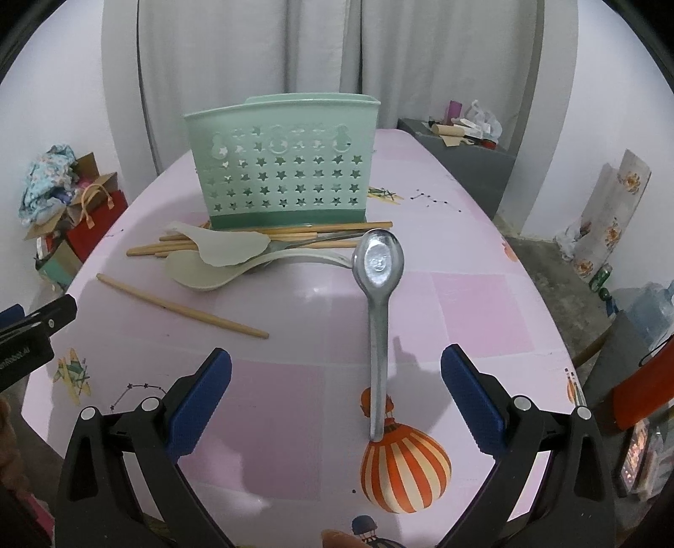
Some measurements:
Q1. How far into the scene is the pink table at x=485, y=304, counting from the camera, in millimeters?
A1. approximately 212 mm

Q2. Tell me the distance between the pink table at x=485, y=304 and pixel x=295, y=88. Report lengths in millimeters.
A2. approximately 1035 mm

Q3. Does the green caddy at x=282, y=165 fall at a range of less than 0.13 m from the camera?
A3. no

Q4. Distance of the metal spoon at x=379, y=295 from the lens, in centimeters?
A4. approximately 21.3 cm

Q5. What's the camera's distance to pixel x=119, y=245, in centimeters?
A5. approximately 24.7 cm

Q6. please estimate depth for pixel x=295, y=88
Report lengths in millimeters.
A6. approximately 819 mm

